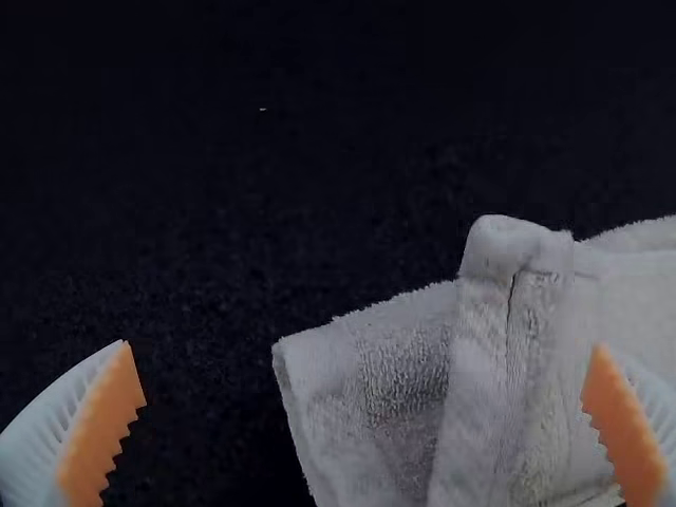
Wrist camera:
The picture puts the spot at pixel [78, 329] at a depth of 182 millimeters.
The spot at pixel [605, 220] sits 217 millimeters from the camera.
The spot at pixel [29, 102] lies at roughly 218 millimeters from the camera.
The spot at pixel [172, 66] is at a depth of 230 millimeters.
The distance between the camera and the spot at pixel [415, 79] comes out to 236 millimeters.
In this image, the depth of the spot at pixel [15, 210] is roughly 197 millimeters.
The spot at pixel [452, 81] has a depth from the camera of 237 millimeters.
